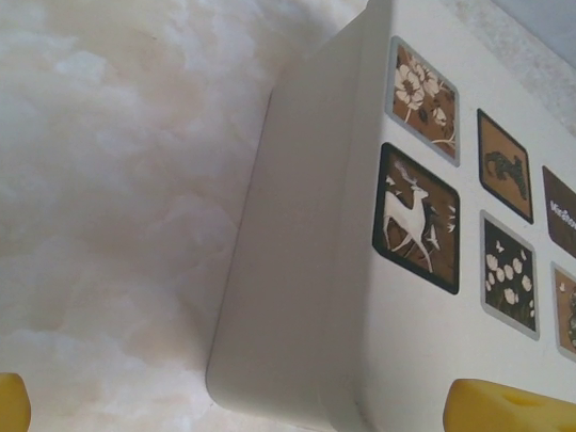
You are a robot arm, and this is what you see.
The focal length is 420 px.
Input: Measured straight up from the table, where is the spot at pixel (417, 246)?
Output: 8.4 centimetres.
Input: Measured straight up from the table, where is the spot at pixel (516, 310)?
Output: 8.4 centimetres.
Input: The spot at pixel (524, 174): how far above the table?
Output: 8.5 centimetres.
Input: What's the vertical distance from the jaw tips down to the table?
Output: 7.4 centimetres.
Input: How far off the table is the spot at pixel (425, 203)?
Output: 8.4 centimetres.
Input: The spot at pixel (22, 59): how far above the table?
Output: 0.0 centimetres.
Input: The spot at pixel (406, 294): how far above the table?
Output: 8.4 centimetres.
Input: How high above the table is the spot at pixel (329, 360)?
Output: 7.3 centimetres.
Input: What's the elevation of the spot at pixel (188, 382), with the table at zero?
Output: 0.0 centimetres.
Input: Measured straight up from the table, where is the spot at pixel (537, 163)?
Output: 8.5 centimetres.
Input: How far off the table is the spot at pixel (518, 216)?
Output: 8.5 centimetres.
